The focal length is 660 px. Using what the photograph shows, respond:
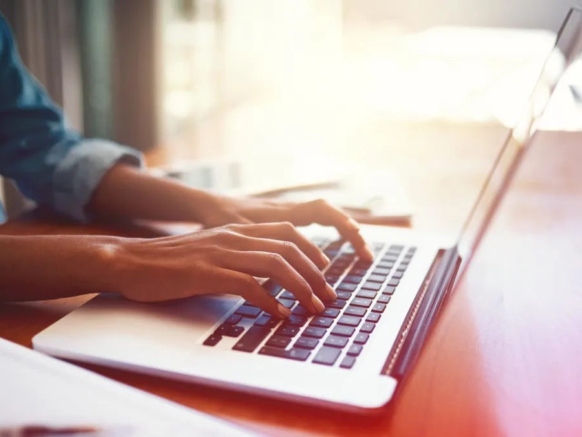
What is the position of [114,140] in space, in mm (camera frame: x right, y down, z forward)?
(-689, -302, 2568)

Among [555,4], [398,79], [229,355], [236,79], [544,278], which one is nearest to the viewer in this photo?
[229,355]

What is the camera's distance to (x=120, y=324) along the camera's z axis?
0.56 m

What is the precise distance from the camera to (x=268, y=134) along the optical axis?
158 cm

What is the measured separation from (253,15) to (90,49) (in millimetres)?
1933

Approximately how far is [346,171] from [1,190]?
114 cm

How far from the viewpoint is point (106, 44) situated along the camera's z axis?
2443mm

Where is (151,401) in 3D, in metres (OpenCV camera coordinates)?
(-0.09, 0.12, 0.42)

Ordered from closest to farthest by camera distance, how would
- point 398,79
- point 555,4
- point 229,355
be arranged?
point 229,355 < point 398,79 < point 555,4

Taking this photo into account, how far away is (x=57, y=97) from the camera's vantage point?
2.05 meters

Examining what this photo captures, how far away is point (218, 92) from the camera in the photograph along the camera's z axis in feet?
11.4

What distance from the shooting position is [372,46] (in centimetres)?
572

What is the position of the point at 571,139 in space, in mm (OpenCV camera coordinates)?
(628, -177, 1513)

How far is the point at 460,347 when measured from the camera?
0.58m

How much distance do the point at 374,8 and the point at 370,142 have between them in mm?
4555

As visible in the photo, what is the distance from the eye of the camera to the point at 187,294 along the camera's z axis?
0.59 meters

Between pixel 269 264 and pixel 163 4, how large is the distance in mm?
2286

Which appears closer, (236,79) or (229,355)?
(229,355)

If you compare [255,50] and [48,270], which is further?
[255,50]

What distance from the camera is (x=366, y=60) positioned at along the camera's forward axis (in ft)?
18.5

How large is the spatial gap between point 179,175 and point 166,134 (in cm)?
165

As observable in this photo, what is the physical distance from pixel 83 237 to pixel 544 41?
5293 mm

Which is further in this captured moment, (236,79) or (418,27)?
(418,27)
